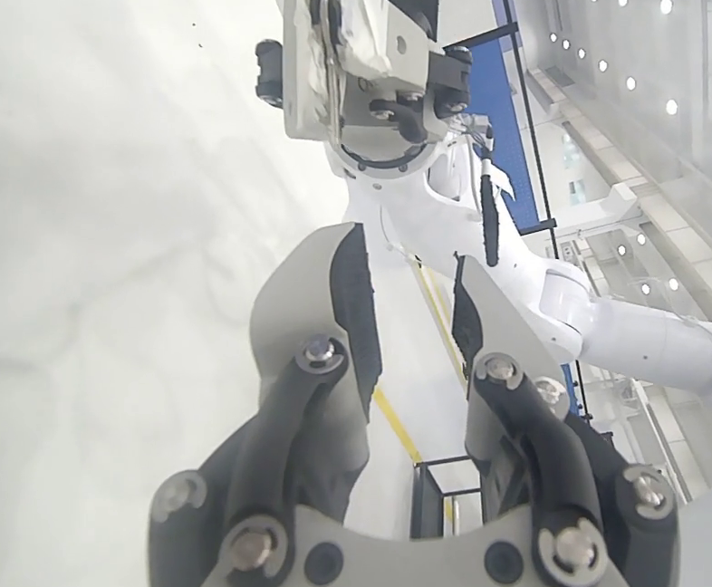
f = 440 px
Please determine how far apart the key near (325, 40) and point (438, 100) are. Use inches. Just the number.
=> 2.5
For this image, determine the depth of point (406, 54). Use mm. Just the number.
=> 134
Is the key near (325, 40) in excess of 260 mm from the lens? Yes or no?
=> No.
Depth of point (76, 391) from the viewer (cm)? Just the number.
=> 22.7
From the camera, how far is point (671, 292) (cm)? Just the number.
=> 486.4
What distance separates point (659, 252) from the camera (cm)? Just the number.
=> 505.1
